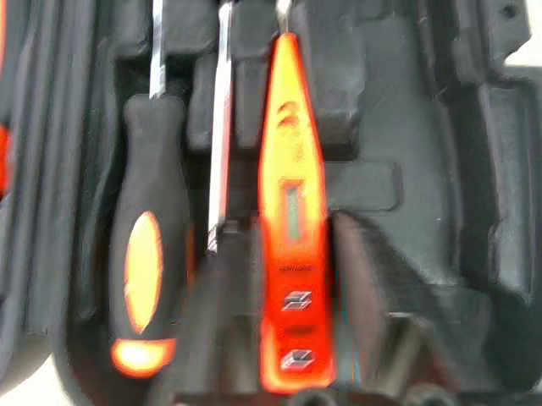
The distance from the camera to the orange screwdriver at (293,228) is 10 cm.
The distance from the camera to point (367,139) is 12 cm.
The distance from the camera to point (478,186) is 10 cm.
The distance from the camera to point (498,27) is 10 cm.
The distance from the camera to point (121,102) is 10 cm.
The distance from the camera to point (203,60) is 11 cm.
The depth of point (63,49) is 10 cm.
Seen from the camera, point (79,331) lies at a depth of 9 cm.
